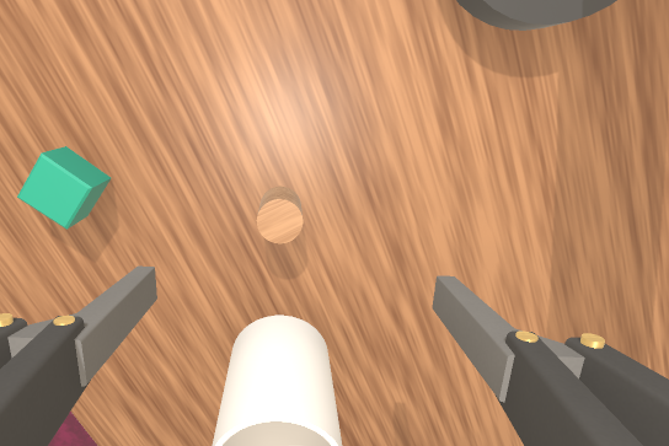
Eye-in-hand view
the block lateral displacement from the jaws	127 millimetres left
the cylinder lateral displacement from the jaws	9 millimetres left
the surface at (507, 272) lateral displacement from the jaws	140 millimetres right
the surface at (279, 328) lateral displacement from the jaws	10 millimetres left
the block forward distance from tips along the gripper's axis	91 millimetres
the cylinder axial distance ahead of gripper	93 millimetres
